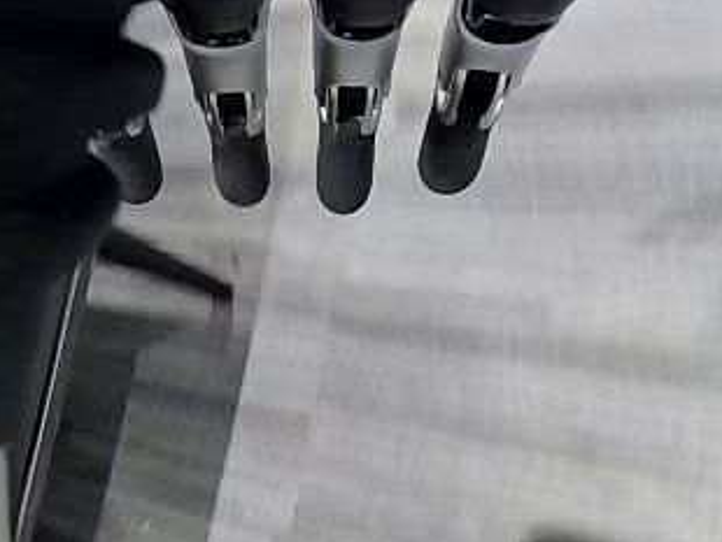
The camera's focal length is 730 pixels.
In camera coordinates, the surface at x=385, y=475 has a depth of 69.7cm.
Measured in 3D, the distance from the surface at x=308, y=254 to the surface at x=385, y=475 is 25.0cm.
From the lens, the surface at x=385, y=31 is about 14.9cm away.
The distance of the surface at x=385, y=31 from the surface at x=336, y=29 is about 1.0cm.
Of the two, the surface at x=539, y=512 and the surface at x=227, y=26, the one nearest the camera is the surface at x=227, y=26.
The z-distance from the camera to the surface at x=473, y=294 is 71.2cm.
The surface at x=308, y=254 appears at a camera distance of 79.5cm.
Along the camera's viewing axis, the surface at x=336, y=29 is 15.0cm out.
